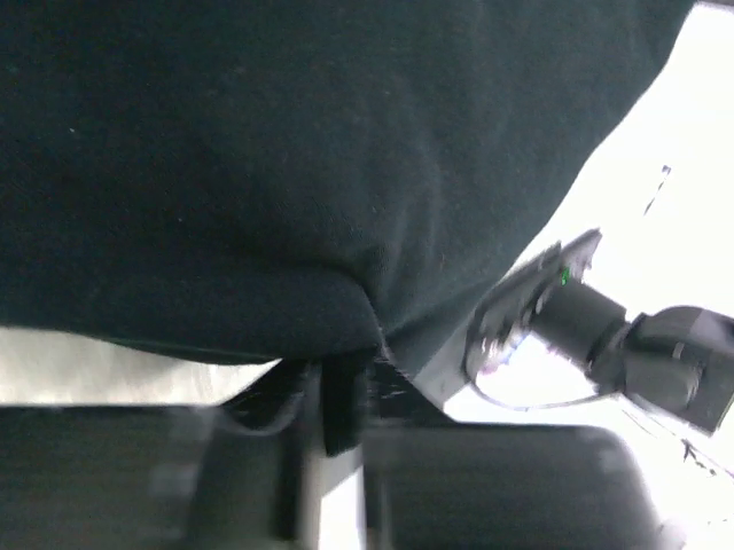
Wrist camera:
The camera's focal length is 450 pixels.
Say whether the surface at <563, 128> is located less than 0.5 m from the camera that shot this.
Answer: yes
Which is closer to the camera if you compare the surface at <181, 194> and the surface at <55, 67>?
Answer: the surface at <55, 67>
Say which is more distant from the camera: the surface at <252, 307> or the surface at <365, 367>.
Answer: the surface at <252, 307>
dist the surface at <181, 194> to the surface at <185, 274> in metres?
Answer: around 0.022 m
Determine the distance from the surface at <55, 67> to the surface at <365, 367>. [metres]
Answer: around 0.087 m
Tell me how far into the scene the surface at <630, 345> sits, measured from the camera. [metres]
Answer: around 0.304 m
